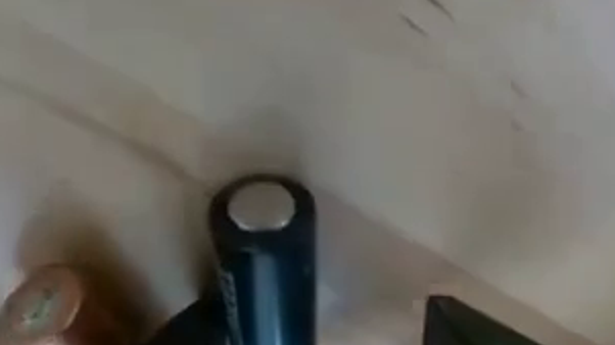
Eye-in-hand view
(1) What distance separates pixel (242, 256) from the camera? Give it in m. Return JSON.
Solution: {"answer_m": 0.084}
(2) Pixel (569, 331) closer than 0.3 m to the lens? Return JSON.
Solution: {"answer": true}
